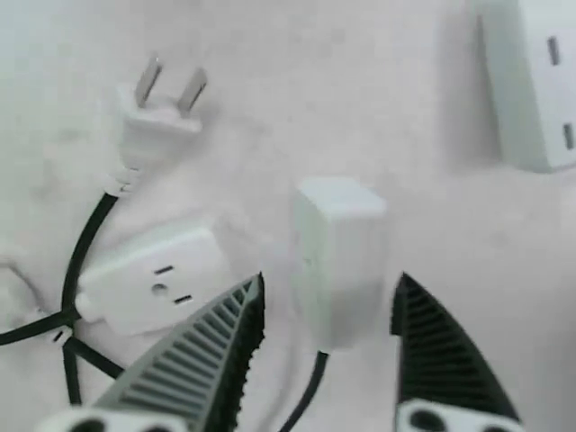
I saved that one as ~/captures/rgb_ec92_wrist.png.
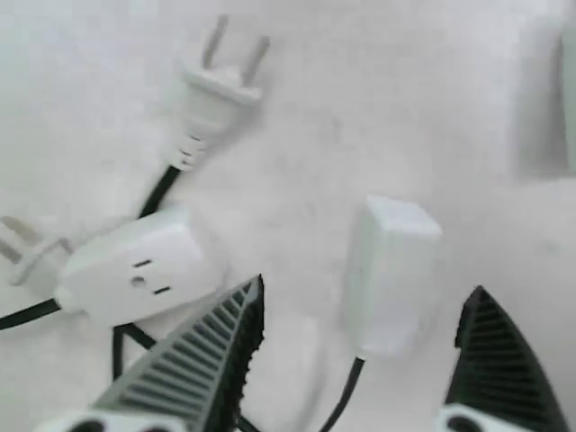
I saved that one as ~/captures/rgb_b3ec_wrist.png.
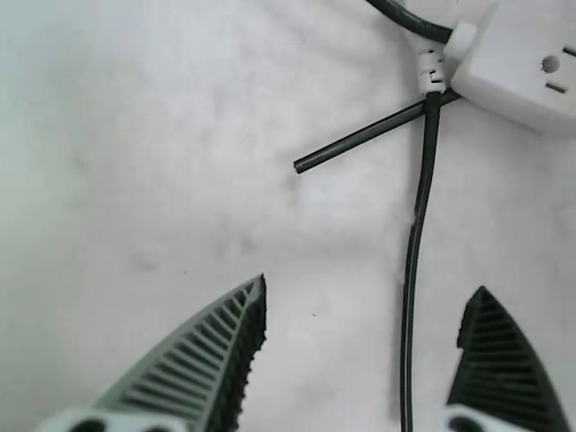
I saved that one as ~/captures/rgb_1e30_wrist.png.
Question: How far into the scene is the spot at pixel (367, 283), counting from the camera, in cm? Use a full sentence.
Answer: Along the camera's viewing axis, the spot at pixel (367, 283) is 14.8 cm out.

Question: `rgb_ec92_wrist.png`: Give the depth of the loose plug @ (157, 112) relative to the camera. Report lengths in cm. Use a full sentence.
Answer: The depth of the loose plug @ (157, 112) is 11.9 cm.

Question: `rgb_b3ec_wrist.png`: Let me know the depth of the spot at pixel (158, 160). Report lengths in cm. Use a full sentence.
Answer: The camera is separated from the spot at pixel (158, 160) by 13.1 cm.

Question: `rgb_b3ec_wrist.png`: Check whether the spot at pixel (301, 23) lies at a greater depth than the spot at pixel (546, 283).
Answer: no

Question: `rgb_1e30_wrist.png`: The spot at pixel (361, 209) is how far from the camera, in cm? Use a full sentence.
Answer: The estimated depth of the spot at pixel (361, 209) from the camera is 14.7 cm.

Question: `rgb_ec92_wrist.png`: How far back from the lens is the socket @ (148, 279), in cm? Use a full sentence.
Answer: Measured from the camera, the socket @ (148, 279) is 14.1 cm away.

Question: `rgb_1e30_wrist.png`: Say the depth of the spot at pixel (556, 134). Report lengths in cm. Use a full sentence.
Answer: The spot at pixel (556, 134) is at a depth of 13.2 cm.

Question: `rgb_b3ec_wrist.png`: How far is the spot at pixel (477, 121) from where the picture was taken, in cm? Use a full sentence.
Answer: The distance from the camera to the spot at pixel (477, 121) is 12.5 cm.

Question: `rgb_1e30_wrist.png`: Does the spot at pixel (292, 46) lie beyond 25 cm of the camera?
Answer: no

